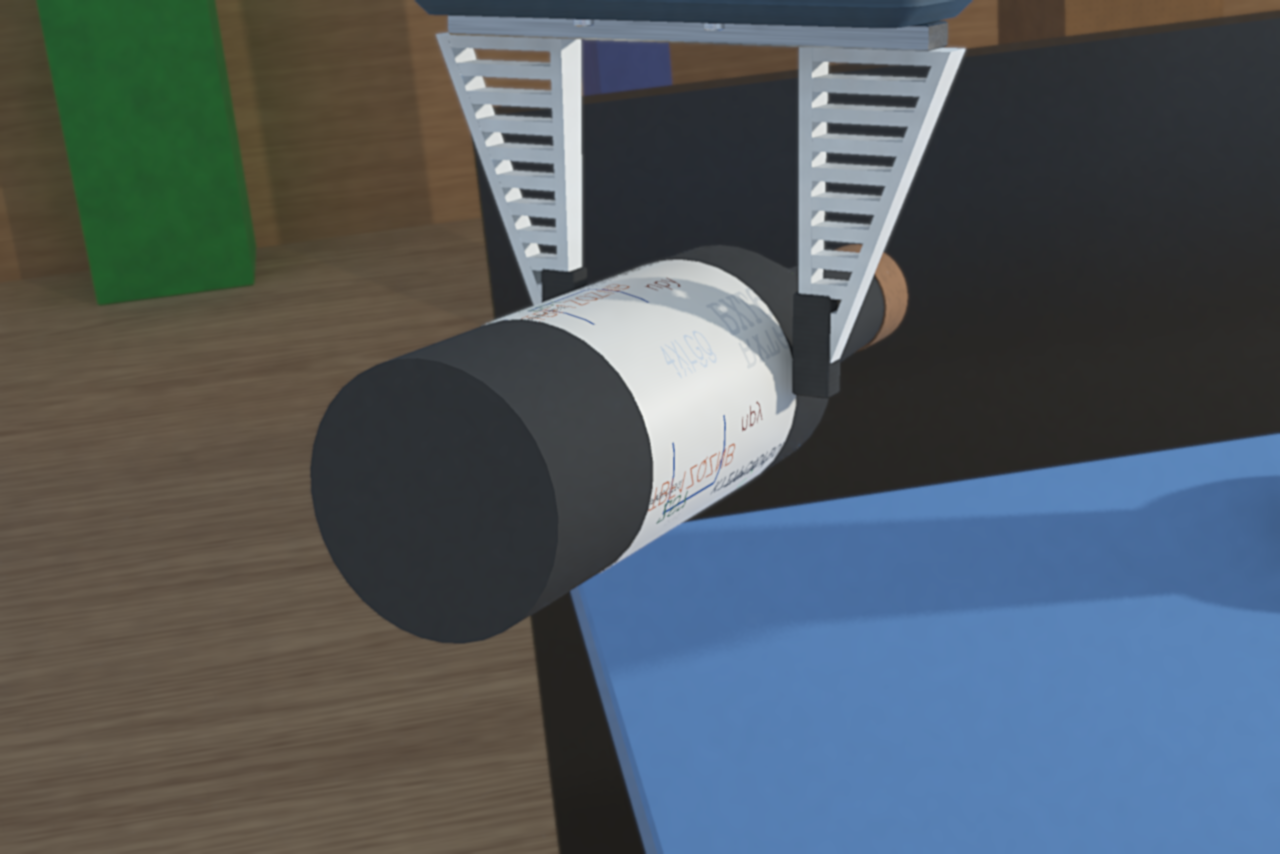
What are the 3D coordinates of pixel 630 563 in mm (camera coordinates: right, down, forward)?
(-5, 65, 966)

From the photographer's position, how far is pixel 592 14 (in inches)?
18.49

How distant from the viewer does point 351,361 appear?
300.2cm

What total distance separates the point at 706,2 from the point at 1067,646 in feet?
1.57

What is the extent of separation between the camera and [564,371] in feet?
1.36

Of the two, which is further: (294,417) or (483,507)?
(294,417)

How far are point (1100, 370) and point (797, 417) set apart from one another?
0.76 m

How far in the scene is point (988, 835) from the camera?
0.74 m

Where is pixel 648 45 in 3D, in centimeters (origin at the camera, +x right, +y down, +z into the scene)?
(1.1, -49.8, 264.4)

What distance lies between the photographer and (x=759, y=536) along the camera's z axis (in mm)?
981

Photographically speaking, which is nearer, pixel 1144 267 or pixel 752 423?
pixel 752 423

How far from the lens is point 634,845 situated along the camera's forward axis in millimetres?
1295

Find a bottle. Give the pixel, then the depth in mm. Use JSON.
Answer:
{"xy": [566, 436], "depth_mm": 402}

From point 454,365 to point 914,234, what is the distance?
2.632ft

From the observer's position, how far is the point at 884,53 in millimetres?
457

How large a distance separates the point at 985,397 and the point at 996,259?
0.09 meters

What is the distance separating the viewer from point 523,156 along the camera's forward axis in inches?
20.06
